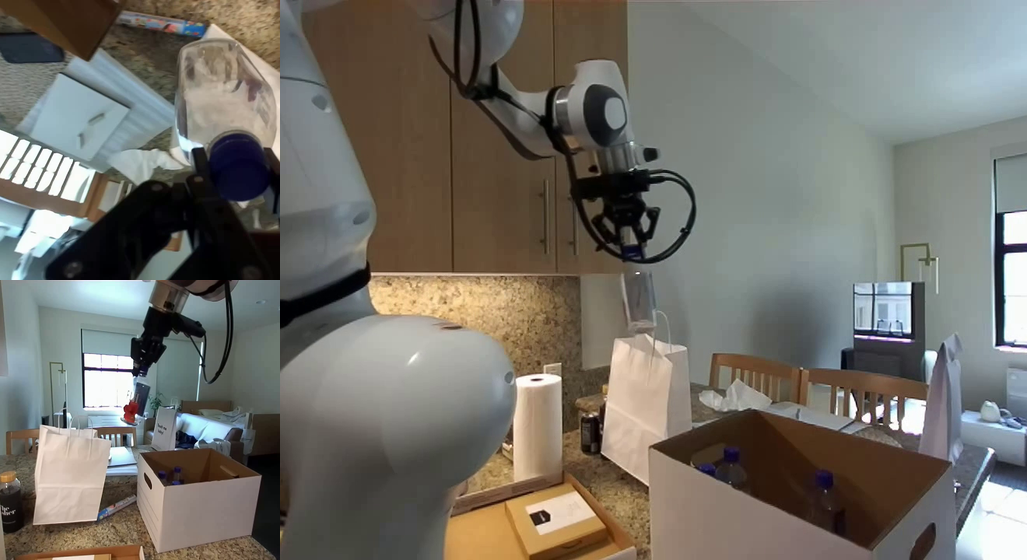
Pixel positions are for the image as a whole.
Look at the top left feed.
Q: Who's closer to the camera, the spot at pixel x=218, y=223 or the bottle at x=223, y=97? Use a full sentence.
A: Looking at the spot at pixel x=218, y=223 and the bottle at x=223, y=97, what sits nearer the lens is the spot at pixel x=218, y=223.
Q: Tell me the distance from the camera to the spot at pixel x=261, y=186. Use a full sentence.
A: The camera sees the spot at pixel x=261, y=186 at a depth of 13.6 cm.
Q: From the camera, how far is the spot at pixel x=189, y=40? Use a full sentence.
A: The depth at the spot at pixel x=189, y=40 is 74.7 cm.
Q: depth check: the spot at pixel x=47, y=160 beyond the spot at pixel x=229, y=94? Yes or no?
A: Yes.
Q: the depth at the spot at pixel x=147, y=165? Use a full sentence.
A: The spot at pixel x=147, y=165 sits 92.0 cm from the camera.
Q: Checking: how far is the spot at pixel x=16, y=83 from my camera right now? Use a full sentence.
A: The spot at pixel x=16, y=83 is at a depth of 80.9 cm.
